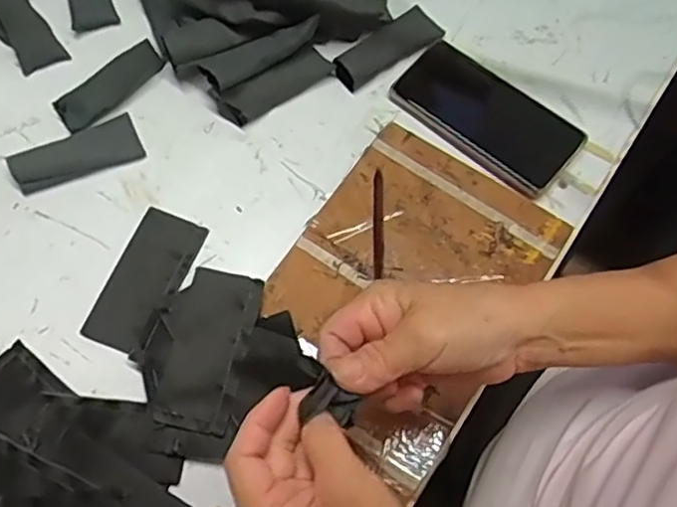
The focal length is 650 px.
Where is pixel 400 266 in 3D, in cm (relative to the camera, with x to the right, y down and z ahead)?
(4.9, 1.0, 50.9)

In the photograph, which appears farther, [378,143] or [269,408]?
[378,143]

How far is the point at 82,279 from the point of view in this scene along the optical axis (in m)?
0.525

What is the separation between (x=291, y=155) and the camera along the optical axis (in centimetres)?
56.2

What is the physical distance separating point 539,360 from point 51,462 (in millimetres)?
341

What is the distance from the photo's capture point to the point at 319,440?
31.4 centimetres

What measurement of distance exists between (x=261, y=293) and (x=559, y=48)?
34.3 cm

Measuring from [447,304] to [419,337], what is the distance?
0.078ft

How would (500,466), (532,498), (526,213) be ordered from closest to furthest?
(532,498)
(500,466)
(526,213)

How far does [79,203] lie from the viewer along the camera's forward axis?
1.792 feet

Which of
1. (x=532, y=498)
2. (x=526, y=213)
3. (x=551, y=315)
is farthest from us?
(x=526, y=213)

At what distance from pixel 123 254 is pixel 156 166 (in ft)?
0.272

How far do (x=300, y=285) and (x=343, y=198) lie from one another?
83 mm

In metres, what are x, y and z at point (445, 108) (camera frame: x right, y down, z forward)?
(0.091, -0.123, 0.554)

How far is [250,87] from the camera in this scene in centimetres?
55.7

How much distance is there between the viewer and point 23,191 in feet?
1.801

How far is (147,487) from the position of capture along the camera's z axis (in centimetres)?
45.6

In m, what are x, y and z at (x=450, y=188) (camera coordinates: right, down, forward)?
(0.092, -0.053, 0.532)

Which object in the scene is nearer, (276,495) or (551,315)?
(276,495)

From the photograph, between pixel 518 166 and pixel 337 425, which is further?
pixel 518 166

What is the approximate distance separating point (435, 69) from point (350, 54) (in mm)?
75

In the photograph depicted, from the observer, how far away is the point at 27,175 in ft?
1.781

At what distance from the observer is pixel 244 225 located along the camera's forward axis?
539 millimetres
